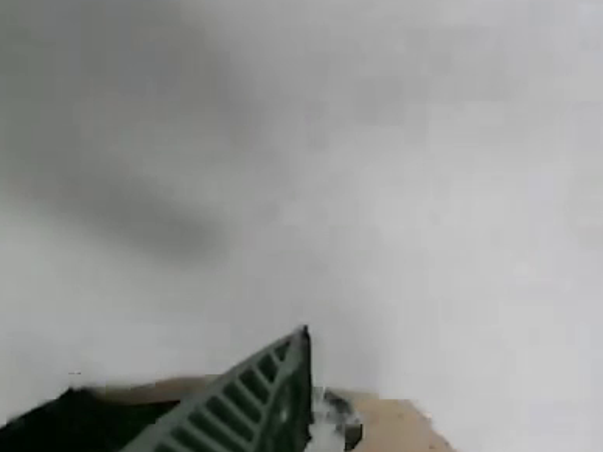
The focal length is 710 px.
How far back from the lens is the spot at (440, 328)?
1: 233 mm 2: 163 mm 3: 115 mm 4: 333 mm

2

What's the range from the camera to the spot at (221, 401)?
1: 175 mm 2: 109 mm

2

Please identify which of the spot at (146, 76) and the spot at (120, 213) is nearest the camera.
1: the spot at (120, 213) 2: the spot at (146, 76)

2

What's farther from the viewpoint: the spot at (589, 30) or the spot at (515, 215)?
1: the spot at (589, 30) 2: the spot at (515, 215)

2

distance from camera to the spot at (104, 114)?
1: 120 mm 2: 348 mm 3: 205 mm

1

